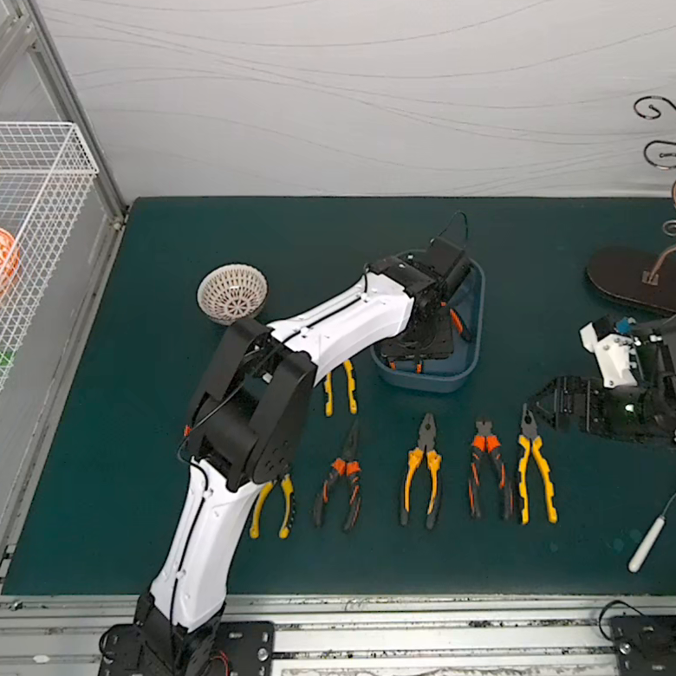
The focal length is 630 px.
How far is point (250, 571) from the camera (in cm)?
80.7
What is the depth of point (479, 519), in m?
0.845
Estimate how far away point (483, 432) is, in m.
0.930
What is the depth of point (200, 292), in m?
1.040
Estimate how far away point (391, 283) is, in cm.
71.1
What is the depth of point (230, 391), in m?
0.567
